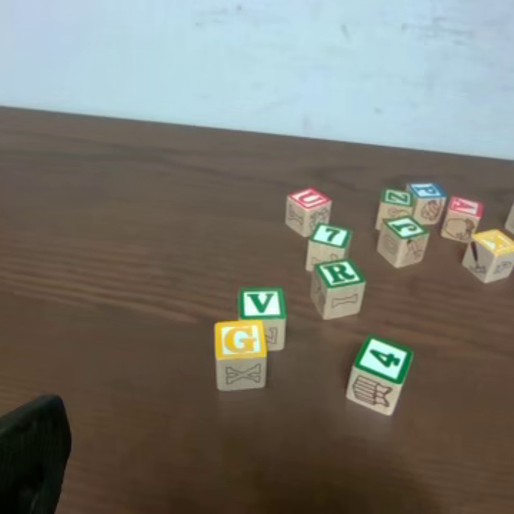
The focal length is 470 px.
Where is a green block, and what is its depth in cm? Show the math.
Pixel: (383, 357)
Edges: (361, 349), (409, 368)
Size in the image = √((409 - 361)² + (368 - 349)²) = 52 px
Physical size ≈ 2.9 cm
Depth = focal length × physical size / size in the image = 470 × 2.9 / 52 = 26.2 cm
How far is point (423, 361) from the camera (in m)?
0.312
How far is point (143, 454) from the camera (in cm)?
24.8
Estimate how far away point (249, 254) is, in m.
0.395
